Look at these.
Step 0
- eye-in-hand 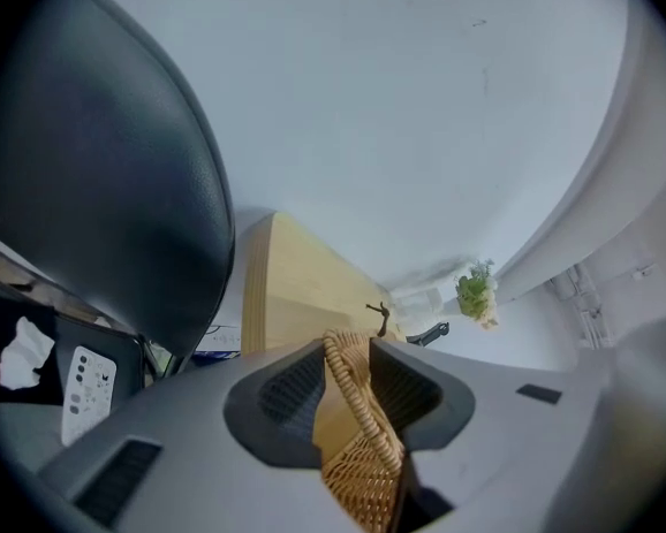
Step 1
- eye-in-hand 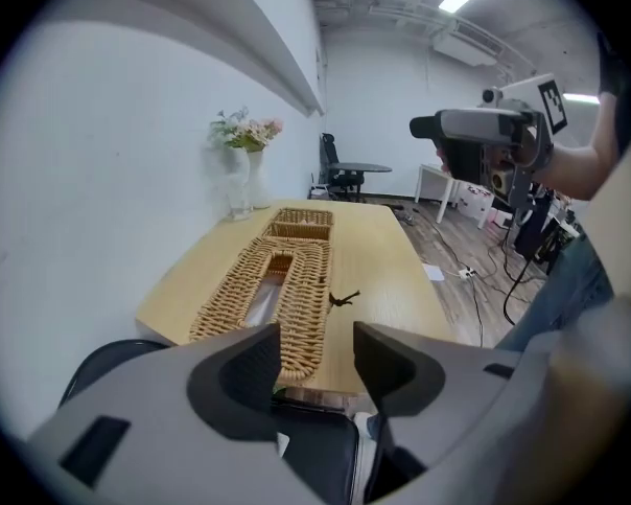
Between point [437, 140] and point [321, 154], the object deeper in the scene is point [321, 154].
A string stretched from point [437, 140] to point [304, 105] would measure 204 centimeters.
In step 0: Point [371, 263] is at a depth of 34 centimeters.
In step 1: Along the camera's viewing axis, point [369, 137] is 218 centimeters out.
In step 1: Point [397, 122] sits 196 centimeters from the camera.
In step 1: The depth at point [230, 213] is 53 centimeters.
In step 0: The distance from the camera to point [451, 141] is 13 centimeters.
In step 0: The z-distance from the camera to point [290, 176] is 15 centimeters.
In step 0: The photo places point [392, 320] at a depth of 46 centimeters.
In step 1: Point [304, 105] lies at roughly 141 centimeters from the camera.
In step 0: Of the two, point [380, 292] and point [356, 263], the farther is point [380, 292].
